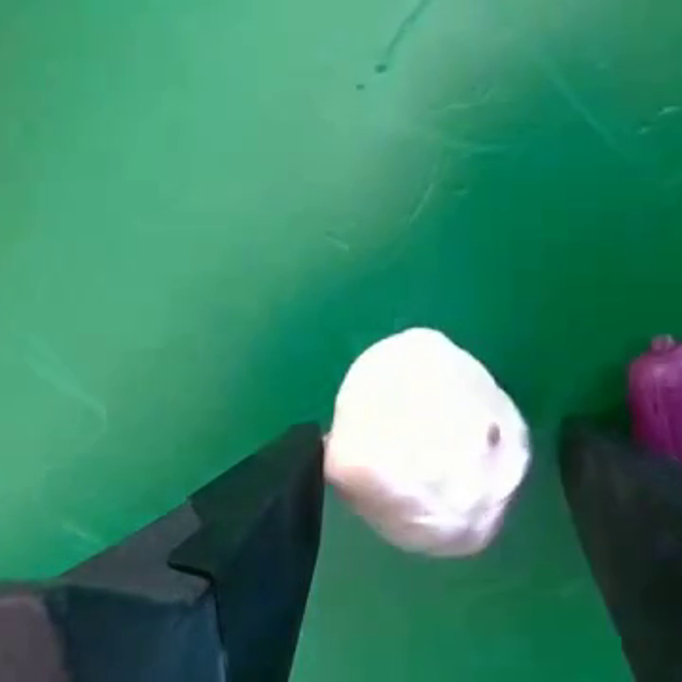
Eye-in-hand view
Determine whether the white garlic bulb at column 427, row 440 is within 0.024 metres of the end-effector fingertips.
Yes.

